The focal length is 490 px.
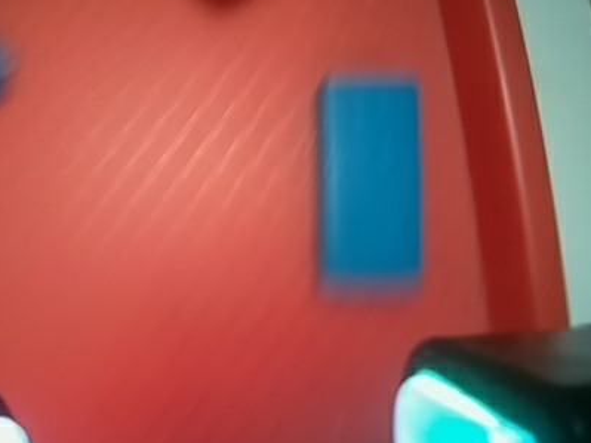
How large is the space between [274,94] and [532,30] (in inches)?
3.82

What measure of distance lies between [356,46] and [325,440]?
5.49 inches

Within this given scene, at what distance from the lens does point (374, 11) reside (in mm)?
183

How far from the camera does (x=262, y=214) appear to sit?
6.83 inches

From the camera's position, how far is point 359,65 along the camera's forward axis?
181 millimetres

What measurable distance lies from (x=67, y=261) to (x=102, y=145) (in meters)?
0.044

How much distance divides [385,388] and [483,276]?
2.04 inches

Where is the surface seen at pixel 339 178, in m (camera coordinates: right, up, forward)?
(0.015, 0.014, 0.168)

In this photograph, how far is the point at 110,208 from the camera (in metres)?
0.167

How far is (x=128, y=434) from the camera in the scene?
0.162 m

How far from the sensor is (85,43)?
0.170 m

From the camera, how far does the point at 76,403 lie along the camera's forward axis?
6.32 inches

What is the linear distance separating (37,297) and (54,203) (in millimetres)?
34

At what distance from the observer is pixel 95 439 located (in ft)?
0.526

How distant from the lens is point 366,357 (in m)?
0.173

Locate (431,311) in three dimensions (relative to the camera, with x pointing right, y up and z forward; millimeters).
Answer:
(47, -31, 177)

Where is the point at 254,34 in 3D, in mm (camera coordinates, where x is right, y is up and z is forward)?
(-14, 67, 178)

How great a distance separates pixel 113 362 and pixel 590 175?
18.4 cm
